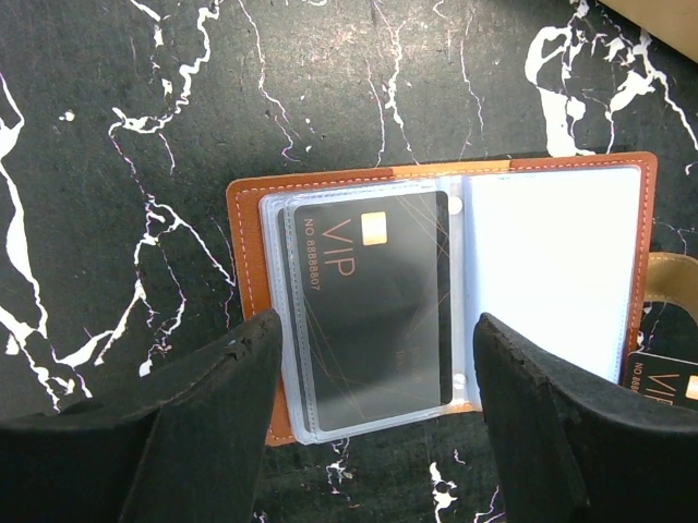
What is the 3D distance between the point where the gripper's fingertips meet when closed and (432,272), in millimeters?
33

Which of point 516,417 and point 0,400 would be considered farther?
point 0,400

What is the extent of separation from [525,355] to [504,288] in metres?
0.07

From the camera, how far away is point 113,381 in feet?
0.59

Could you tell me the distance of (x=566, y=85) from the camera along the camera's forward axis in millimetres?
169

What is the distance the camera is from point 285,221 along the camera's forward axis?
0.16m

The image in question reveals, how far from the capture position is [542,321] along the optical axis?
0.18 meters

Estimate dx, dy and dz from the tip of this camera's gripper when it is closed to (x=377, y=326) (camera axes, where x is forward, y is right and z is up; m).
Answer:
(0.022, 0.002, -0.004)

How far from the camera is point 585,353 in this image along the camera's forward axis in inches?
7.15

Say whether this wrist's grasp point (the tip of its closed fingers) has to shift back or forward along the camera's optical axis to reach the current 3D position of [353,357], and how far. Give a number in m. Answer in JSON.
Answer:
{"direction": "forward", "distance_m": 0.023}

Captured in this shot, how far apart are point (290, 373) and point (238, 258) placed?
44mm

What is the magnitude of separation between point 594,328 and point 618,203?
5.0cm

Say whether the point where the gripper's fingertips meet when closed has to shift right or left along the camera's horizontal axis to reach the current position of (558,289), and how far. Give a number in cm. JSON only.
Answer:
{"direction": "right", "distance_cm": 7.1}

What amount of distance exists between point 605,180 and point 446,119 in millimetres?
62

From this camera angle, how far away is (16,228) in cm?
16.3

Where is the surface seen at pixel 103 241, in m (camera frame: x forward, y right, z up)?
(0.167, -0.084, 0.007)

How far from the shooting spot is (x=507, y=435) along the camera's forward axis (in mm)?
105

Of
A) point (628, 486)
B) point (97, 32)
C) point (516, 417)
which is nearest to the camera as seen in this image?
point (628, 486)

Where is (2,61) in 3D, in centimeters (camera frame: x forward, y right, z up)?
(15.0, -10.5, 6.1)

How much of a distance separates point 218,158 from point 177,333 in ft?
0.22

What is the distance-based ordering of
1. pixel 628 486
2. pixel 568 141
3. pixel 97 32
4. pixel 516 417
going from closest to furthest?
pixel 628 486
pixel 516 417
pixel 97 32
pixel 568 141

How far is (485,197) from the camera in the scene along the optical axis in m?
0.16

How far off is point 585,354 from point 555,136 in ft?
0.28

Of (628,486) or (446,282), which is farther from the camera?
(446,282)

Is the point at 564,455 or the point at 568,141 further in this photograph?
the point at 568,141

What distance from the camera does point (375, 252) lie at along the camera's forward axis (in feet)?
0.54

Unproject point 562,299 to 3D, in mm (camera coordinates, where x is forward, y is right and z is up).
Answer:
(174, 82, -14)
